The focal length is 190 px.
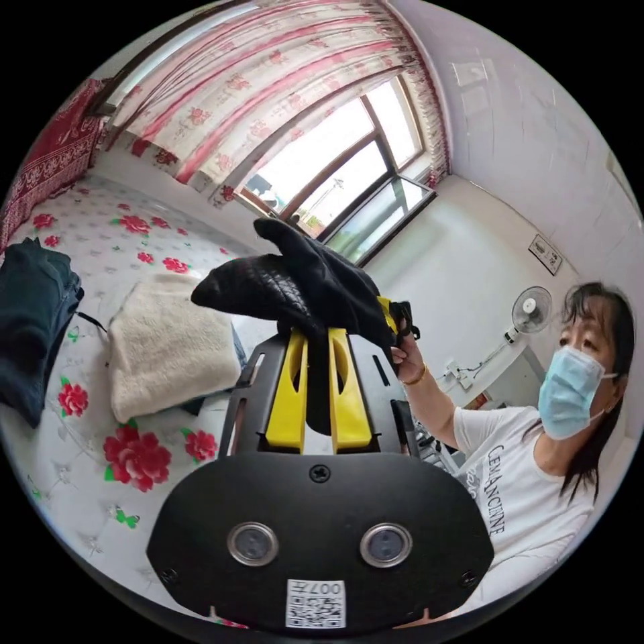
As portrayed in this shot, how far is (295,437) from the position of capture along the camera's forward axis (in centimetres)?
6.1

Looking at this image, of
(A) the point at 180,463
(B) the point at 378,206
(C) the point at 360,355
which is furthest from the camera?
(B) the point at 378,206

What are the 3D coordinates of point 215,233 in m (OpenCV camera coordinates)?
(-0.817, -0.705, 1.168)

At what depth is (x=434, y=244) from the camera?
1.771 meters

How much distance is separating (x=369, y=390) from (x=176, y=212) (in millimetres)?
1511

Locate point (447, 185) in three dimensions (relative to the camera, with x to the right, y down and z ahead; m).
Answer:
(1.565, -1.807, 1.680)

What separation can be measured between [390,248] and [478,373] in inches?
65.96

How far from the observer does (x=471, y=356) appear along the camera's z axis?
1508 millimetres

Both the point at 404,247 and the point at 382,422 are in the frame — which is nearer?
the point at 382,422

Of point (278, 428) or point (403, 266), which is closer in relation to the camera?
point (278, 428)

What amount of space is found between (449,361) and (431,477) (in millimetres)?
2009

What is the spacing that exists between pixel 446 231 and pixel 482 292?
798mm

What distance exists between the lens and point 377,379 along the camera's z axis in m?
0.084

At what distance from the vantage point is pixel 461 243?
5.314 ft

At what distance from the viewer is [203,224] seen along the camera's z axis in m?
1.075

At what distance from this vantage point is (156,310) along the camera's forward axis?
31.3 cm

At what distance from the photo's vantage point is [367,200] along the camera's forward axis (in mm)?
1830

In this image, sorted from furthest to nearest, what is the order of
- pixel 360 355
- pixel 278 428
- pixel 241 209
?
pixel 241 209, pixel 360 355, pixel 278 428

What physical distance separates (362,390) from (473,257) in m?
2.284

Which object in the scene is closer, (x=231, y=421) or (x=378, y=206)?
(x=231, y=421)

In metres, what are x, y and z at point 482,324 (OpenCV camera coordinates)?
(1.574, -0.032, 1.481)

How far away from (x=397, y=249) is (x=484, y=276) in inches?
39.92

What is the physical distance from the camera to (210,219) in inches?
43.42
